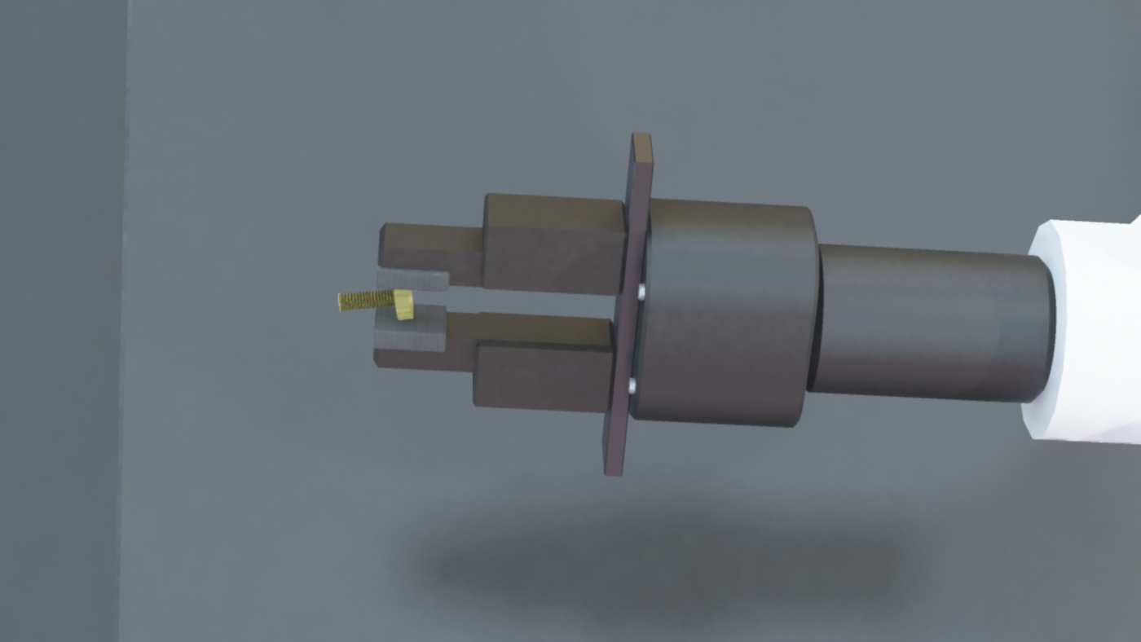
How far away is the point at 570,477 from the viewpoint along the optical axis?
1063mm

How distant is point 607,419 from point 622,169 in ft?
0.656

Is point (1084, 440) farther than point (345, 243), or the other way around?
point (345, 243)

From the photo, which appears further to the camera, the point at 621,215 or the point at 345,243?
the point at 345,243

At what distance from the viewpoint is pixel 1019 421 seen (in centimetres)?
107.2

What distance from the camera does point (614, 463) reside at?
0.925 meters

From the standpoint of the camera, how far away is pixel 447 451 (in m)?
1.065

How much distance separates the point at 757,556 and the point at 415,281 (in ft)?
0.735

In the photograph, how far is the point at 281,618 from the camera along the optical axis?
1.044m

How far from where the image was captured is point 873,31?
3.685 ft

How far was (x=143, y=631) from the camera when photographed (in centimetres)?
104.2

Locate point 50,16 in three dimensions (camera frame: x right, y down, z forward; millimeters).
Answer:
(-352, -206, 1952)

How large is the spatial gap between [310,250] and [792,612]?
22.7cm

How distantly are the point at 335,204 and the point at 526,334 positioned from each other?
21.0cm

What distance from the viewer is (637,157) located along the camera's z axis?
873 mm

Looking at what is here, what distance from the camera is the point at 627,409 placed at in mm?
915

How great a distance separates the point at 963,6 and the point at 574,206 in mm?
292

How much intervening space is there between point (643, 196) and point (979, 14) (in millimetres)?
297

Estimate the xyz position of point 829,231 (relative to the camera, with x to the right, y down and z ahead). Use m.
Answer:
(0.098, -0.034, 1.096)

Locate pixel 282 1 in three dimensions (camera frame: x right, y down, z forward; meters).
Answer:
(-0.112, -0.125, 1.124)

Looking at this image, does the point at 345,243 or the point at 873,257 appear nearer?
the point at 873,257
